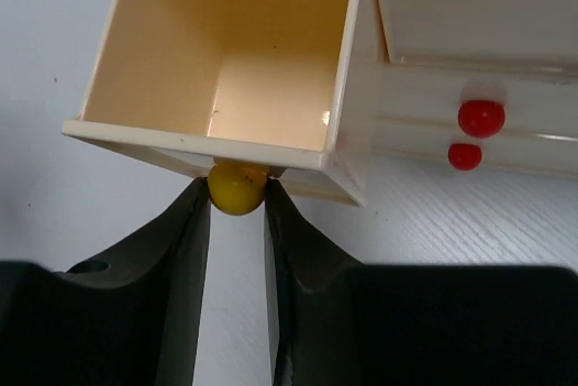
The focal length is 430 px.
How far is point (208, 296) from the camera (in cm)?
33.9
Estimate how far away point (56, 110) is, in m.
0.446
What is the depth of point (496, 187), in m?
0.288
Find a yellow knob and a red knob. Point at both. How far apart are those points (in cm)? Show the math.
Yellow knob: at (237, 185), depth ≈ 13.1 cm
Red knob: at (481, 118), depth ≈ 18.7 cm
Gap in the image plane ≈ 10.7 cm
Depth gap = 18.7 - 13.1 = 5.6 cm
Total distance = √(gap in the image plane² + depth gap²) = √(10.7² + 5.6²) = 12.1 cm
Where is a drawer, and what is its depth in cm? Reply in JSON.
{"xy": [232, 41], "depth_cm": 18.9}
